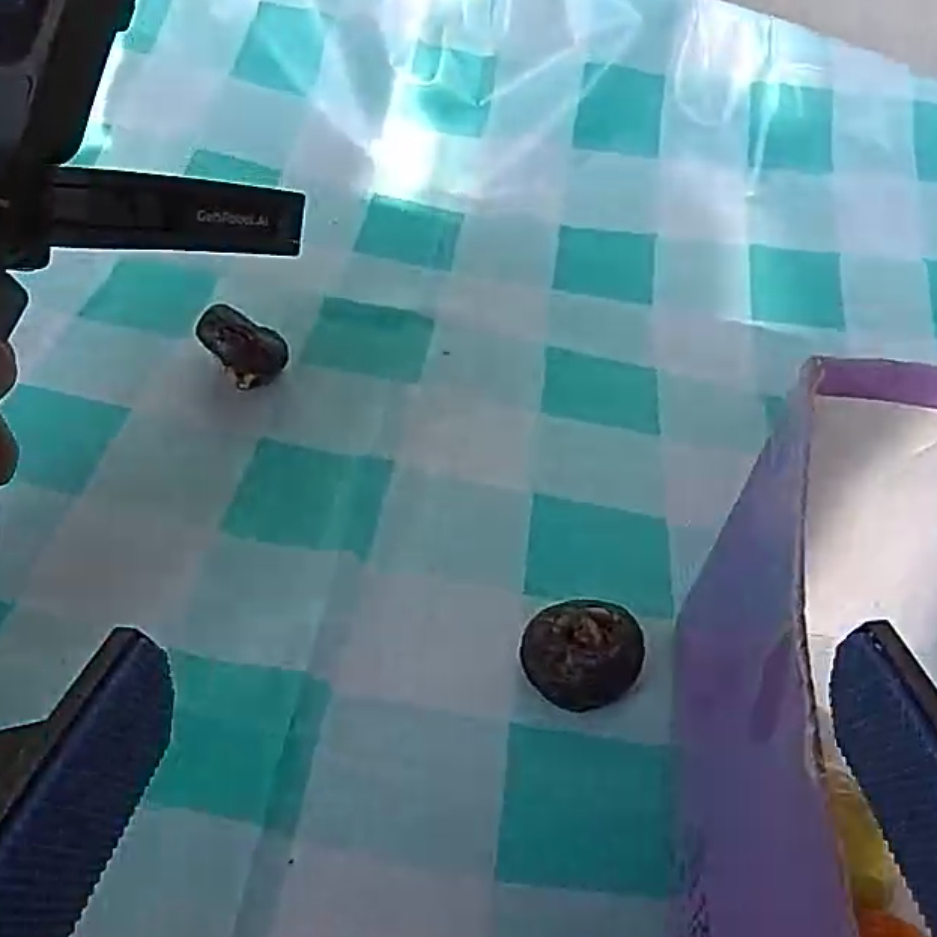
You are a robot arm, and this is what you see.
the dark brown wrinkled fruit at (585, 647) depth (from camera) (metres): 0.29
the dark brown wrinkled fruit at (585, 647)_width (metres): 0.04
